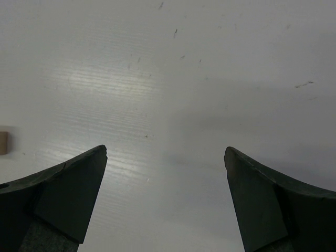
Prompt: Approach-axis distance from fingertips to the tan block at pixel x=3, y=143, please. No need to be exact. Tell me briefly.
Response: Something like 0.06 m.

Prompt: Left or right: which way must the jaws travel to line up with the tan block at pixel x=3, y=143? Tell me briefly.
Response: Should be left.

